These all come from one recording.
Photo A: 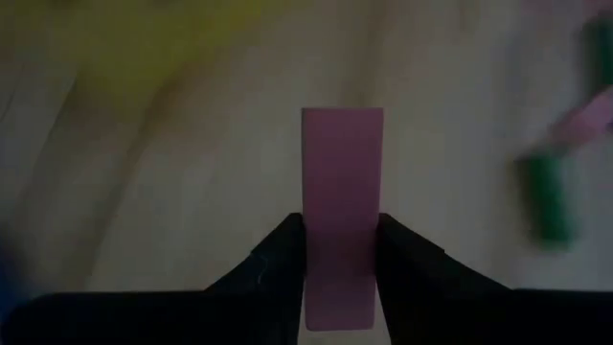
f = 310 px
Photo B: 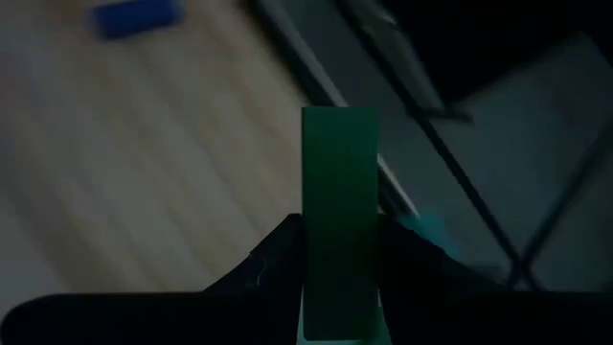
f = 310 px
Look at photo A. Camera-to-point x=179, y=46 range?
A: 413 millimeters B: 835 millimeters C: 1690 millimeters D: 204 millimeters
D
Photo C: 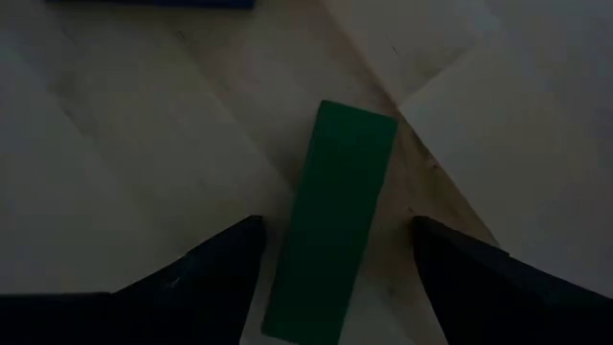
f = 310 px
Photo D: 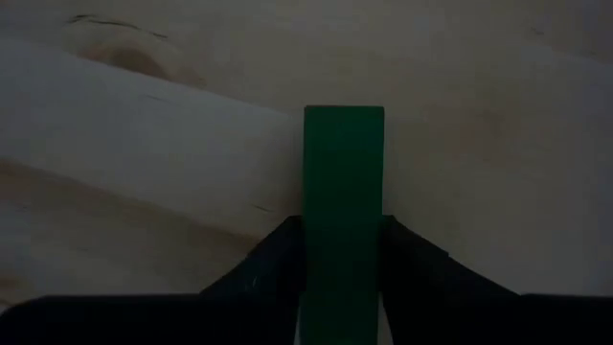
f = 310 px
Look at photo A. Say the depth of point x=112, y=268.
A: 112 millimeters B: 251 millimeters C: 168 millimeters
C
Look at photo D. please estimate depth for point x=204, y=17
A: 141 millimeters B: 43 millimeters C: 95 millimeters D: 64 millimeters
C
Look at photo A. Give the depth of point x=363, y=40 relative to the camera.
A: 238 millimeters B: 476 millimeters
A
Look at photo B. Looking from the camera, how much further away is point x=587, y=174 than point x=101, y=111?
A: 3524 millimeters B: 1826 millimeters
B
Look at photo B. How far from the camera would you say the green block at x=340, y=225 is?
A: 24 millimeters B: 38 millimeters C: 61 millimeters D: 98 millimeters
D
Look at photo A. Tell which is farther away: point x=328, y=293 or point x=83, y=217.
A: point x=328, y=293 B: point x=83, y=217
B
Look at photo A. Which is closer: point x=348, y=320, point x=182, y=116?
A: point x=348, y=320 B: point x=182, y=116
A
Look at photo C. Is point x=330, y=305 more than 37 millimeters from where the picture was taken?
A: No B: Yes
B
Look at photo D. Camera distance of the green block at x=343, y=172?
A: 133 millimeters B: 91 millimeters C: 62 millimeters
B
